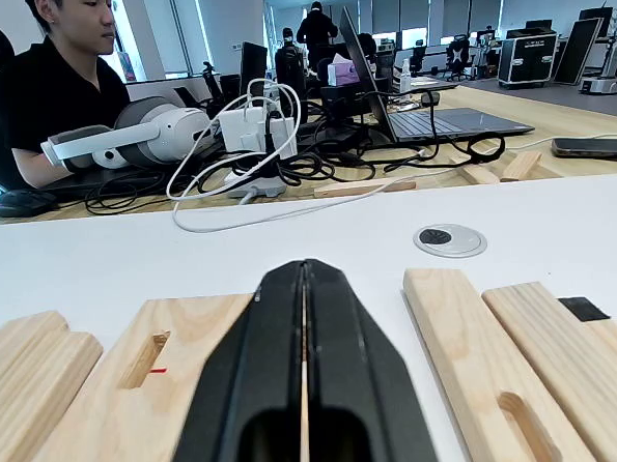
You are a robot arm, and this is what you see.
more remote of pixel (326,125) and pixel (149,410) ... pixel (326,125)
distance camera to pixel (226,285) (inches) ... 10.0
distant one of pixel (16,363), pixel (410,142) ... pixel (410,142)
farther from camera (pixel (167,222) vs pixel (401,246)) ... pixel (167,222)
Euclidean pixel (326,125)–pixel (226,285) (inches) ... 23.3
